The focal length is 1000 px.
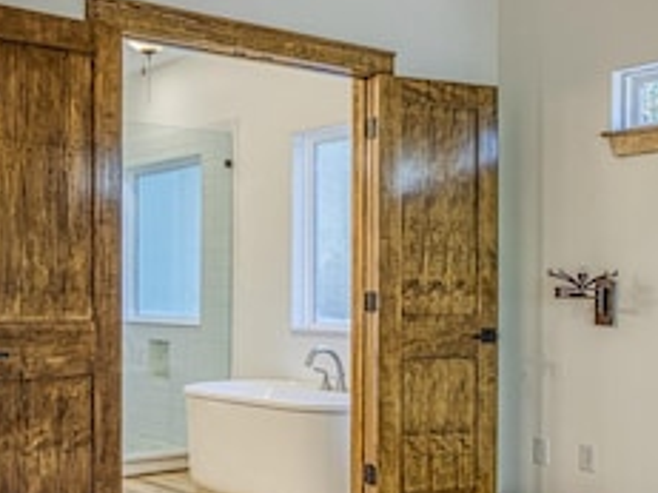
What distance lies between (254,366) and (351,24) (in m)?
2.73

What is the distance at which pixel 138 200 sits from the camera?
7395 millimetres

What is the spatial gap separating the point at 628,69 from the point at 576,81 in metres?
0.26

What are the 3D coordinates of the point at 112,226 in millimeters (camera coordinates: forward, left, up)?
(3696, 798, 72)

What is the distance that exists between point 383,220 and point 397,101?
1.83ft

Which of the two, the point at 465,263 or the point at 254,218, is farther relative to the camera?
the point at 254,218

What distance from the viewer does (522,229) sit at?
198 inches

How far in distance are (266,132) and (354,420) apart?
8.38 feet

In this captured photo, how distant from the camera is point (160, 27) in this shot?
391 centimetres

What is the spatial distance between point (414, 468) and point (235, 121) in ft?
10.2

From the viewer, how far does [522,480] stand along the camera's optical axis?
498 centimetres

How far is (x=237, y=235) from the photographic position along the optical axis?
6.77 m

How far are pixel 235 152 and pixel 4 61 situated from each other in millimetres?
3402

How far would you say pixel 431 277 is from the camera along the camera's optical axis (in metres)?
4.67

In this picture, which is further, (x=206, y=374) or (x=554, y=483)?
(x=206, y=374)

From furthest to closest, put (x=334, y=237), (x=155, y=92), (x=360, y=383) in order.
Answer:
1. (x=155, y=92)
2. (x=334, y=237)
3. (x=360, y=383)

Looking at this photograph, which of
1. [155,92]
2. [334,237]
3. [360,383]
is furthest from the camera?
[155,92]

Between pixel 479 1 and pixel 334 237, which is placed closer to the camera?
pixel 479 1

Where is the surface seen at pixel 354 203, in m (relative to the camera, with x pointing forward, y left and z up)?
(4.65, -0.12, 0.20)

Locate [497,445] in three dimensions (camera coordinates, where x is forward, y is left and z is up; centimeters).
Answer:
(495, -83, -99)

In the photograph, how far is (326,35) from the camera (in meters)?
4.47

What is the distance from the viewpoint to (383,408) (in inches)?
178

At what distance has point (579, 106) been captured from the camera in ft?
15.7
